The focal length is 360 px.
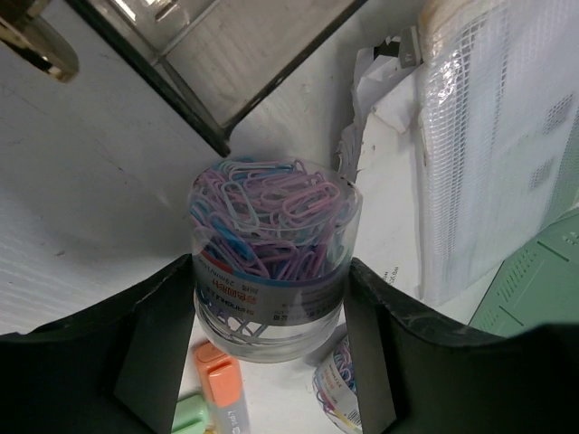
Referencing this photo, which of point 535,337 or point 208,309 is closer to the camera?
point 535,337

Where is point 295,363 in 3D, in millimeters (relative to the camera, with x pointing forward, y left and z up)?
(251, -9, -101)

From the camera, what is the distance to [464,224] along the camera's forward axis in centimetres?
21.1

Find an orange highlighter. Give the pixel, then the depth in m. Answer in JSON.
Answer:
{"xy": [219, 366], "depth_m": 0.186}

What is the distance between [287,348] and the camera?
0.12m

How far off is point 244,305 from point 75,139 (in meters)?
0.07

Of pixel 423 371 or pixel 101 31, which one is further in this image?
pixel 101 31

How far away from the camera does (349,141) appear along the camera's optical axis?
141mm

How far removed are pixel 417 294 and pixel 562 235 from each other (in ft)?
0.42

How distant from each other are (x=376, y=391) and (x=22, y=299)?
13.3 centimetres

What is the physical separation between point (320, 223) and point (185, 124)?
5.8 centimetres

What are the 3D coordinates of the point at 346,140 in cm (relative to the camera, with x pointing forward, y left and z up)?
(14.4, -2.6, 3.2)

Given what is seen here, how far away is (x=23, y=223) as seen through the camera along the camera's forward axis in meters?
0.12

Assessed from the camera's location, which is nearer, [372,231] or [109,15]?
[109,15]

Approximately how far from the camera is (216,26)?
0.355 feet

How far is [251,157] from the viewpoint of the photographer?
14.0cm

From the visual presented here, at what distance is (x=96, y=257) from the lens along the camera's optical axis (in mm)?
135

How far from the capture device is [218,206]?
111 millimetres

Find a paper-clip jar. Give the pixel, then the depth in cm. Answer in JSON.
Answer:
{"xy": [272, 231], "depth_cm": 10.3}
